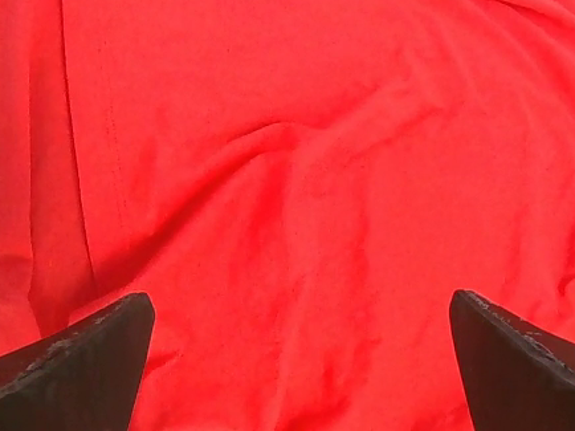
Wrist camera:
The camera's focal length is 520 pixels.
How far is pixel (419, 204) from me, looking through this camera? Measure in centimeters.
Maybe 34.8 cm.
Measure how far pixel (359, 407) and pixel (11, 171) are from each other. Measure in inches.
About 8.8 in, straight-line.
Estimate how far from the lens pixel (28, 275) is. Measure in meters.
About 0.239 m.
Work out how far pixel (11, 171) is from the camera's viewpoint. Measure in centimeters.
I'd say 24.0 cm.
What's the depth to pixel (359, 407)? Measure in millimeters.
The camera is 299 mm from pixel (359, 407).
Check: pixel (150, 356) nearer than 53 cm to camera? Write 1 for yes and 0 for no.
1
